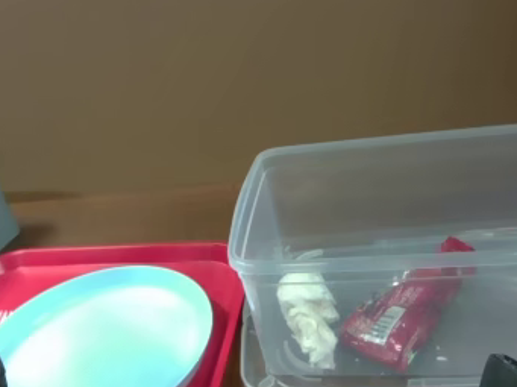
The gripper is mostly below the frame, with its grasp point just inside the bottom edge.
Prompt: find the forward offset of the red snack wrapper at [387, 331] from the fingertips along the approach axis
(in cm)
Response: Estimated 15.8 cm.

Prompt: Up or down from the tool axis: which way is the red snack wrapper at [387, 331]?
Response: Shift down.

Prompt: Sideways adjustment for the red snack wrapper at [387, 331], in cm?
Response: Looks like 8.4 cm right.

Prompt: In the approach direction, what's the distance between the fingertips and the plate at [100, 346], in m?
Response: 0.228 m or so.

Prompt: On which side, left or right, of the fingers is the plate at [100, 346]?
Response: Left for the plate at [100, 346].

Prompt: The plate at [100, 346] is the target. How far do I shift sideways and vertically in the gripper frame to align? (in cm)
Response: Go 11.2 cm left and 19.6 cm down.

